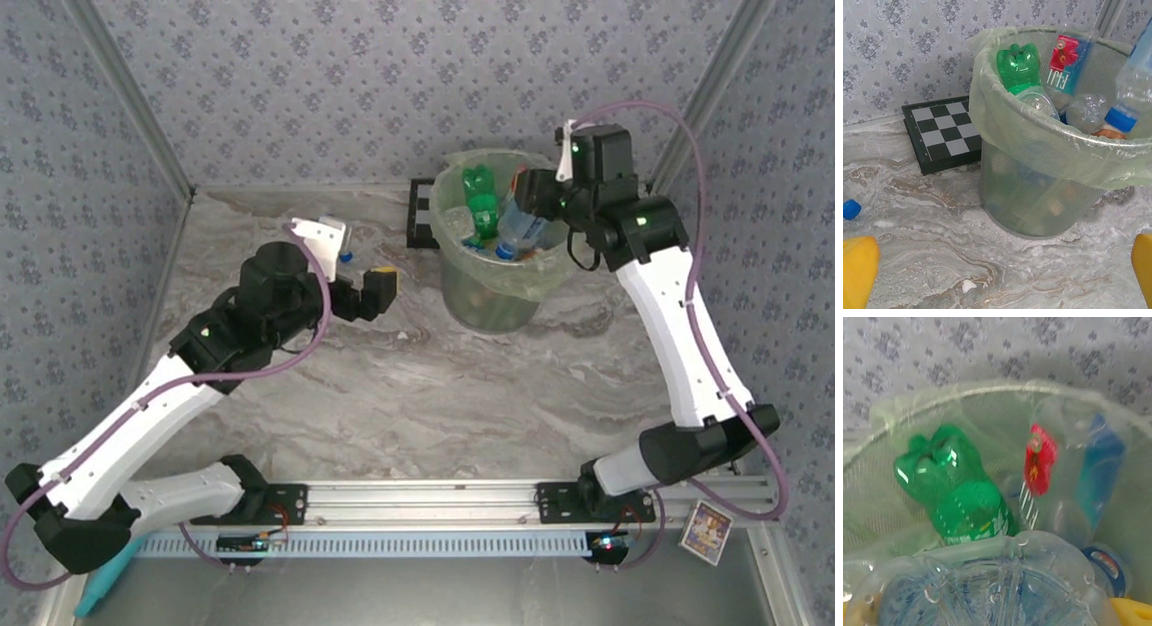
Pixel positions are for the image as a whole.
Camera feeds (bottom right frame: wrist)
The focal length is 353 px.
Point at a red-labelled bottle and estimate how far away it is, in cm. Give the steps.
Location: (1041, 460)
Endpoints: (1025, 458), (1113, 486)
Span in pixels = sqrt((1113 - 1025)**2 + (486 - 458)**2) = 92 px
True span ~ 5.9 cm
Depth = focal length * true span / span in pixels = 353 * 5.9 / 92 = 22.6 cm
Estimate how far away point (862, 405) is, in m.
0.630
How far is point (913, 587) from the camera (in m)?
0.077
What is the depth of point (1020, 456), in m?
0.318
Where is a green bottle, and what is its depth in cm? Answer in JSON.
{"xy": [953, 488], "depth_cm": 25.4}
